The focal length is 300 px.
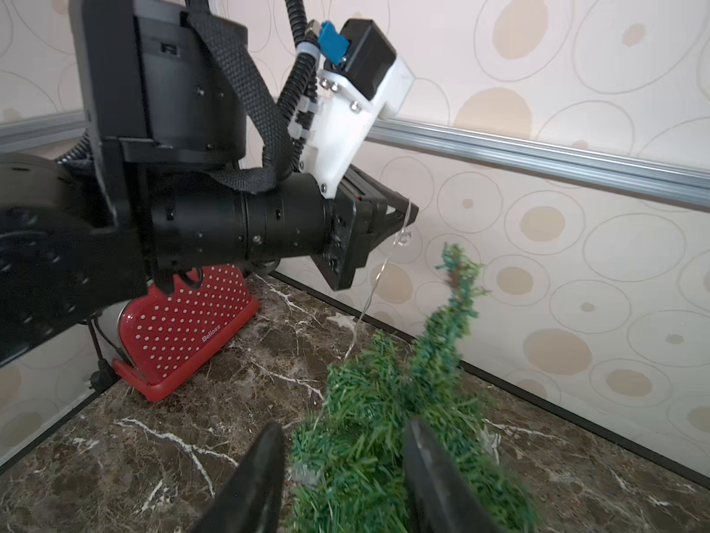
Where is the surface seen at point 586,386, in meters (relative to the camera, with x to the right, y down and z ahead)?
(0.433, 0.209, 0.577)

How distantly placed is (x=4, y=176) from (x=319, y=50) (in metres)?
0.158

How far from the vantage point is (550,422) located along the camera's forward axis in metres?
0.573

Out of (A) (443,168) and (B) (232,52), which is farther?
(A) (443,168)

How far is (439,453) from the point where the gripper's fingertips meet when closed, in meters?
0.031

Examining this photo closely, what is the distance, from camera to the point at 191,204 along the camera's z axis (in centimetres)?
15.8

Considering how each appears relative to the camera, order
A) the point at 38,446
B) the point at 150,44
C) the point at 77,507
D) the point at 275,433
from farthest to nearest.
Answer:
the point at 38,446 → the point at 77,507 → the point at 150,44 → the point at 275,433

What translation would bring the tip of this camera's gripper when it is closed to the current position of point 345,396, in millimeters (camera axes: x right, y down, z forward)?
(-5, 51, 154)

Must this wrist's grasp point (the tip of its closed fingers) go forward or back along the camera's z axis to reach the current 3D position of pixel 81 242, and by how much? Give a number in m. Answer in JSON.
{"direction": "forward", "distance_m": 0.022}

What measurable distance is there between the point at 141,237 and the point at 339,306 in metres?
0.642

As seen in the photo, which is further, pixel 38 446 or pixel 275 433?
pixel 38 446

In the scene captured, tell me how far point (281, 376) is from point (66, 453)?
360 mm

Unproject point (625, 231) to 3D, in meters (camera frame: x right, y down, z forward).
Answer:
(0.373, -0.046, 0.426)

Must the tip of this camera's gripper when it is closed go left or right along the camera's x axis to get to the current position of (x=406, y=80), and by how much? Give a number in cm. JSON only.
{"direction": "right", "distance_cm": 3.5}

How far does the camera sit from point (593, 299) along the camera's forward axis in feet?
1.623

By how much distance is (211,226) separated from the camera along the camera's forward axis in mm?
164

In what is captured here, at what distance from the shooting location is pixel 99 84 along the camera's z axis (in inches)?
4.43

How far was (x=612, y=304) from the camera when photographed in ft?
1.590

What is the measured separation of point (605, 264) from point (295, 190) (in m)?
0.494

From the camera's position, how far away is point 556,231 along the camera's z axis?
1.538 ft

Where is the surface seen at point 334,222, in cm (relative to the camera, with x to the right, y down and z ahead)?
(-1.5, -2.8, 20.2)

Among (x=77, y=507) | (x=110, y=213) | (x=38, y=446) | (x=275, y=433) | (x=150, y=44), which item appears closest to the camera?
(x=275, y=433)

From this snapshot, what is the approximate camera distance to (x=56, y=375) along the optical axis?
535mm

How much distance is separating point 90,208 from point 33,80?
0.474 meters

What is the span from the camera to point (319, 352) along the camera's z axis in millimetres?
653

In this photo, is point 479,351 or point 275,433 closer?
point 275,433

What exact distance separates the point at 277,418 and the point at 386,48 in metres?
0.551
